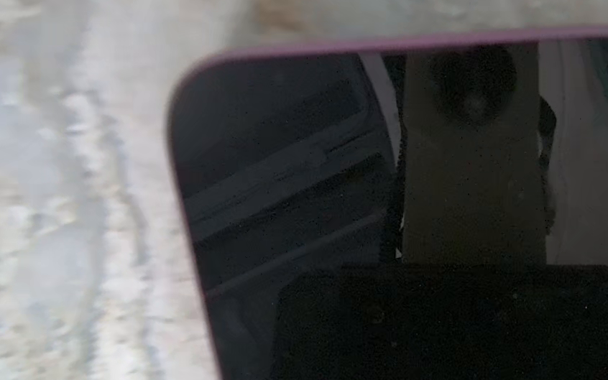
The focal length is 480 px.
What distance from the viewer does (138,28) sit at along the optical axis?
0.292 ft

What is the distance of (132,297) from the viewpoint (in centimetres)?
9.9

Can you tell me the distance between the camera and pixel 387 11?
75 mm

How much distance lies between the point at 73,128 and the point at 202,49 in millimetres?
26

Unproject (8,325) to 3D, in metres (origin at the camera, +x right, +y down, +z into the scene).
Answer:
(-0.053, 0.025, 0.110)

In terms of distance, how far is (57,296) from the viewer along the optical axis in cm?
10.5

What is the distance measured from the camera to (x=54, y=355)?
0.108 m

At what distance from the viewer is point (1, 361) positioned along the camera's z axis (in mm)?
112

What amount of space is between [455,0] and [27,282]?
89mm

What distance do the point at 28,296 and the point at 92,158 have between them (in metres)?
0.030

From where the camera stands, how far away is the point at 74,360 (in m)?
0.107

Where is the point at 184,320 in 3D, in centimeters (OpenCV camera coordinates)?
(-2.0, 2.3, 9.7)

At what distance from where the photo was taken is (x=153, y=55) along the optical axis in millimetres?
89

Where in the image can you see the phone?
[429,174]

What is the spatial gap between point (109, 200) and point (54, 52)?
0.022 m
